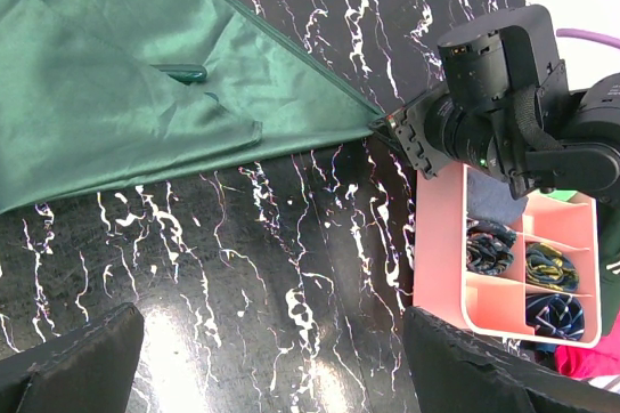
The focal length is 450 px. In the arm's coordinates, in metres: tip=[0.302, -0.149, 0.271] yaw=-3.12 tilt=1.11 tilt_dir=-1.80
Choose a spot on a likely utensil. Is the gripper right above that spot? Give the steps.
Likely utensil: at (179, 73)
Where the gripper would land: (141, 328)
Error right in the picture ≈ 0.017 m
Error up in the picture ≈ 0.238 m
Picture right, in the arm's axes = (cos(yaw), sin(yaw)) = (cos(-3.12), sin(-3.12)) = (-1.000, -0.022)
Picture up, in the arm's axes = (-sin(yaw), cos(yaw)) = (0.022, -1.000)
Move = error right · picture right + error up · picture up = 0.017 · (-1.000, -0.022) + 0.238 · (0.022, -1.000) = (-0.012, -0.238) m
Target = tip + move = (0.302, -0.149) + (-0.012, -0.238) = (0.290, -0.387) m
Length of the move = √((-0.012)² + (-0.238)²) = 0.238 m
Lined up (within 0.02 m)? 0.238 ≥ 0.02, so no
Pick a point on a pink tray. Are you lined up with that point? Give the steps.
Pink tray: at (441, 241)
Where the gripper would land: (141, 328)
Error right in the picture ≈ 0.299 m
Error up in the picture ≈ 0.098 m
Picture right, in the arm's axes = (cos(yaw), sin(yaw)) = (cos(-3.12), sin(-3.12)) = (-1.000, -0.022)
Picture up, in the arm's axes = (-sin(yaw), cos(yaw)) = (0.022, -1.000)
Move = error right · picture right + error up · picture up = 0.299 · (-1.000, -0.022) + 0.098 · (0.022, -1.000) = (-0.297, -0.105) m
Target = tip + move = (0.302, -0.149) + (-0.297, -0.105) = (0.005, -0.254) m
Length of the move = √((-0.297)² + (-0.105)²) = 0.315 m
Lined up (within 0.02 m)? 0.315 ≥ 0.02, so no
